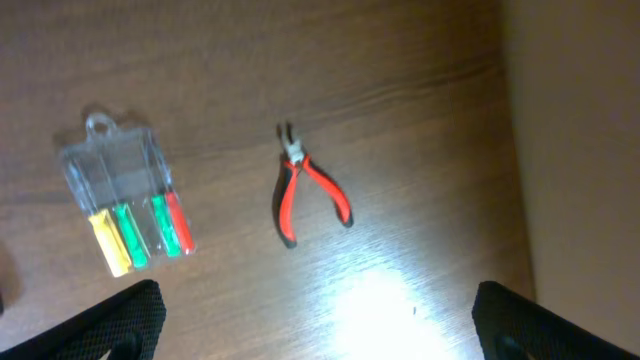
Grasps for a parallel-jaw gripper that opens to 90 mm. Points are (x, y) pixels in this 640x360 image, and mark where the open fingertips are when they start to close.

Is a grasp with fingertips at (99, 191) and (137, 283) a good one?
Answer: Yes

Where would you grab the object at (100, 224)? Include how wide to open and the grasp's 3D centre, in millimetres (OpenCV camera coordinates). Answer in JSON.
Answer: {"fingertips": [[100, 194], [139, 279]], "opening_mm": 82, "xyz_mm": [-168, 51, 275]}

